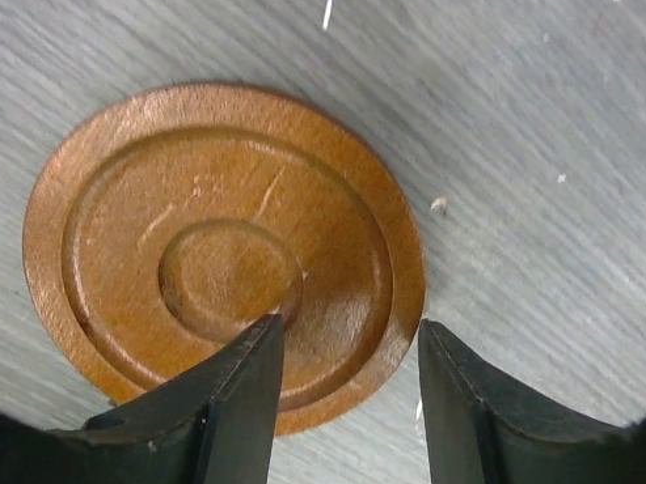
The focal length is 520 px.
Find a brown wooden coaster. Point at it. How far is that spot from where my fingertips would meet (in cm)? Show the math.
Where the fingertips would meet: at (348, 327), depth ≈ 14.9 cm
Brown wooden coaster: at (201, 208), depth ≈ 13.5 cm
Forward = object depth − fingertip depth = 13.5 − 14.9 = -1.4 cm
Right of the fingertips ≈ -3.8 cm
Down from the fingertips ≈ -3.3 cm
Total distance = √(forward² + right² + down²) = √((-1.4)² + (-3.8)² + (-3.3)²) = 5.2 cm
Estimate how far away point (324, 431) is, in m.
0.181
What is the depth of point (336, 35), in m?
0.124
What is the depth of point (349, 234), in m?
0.140
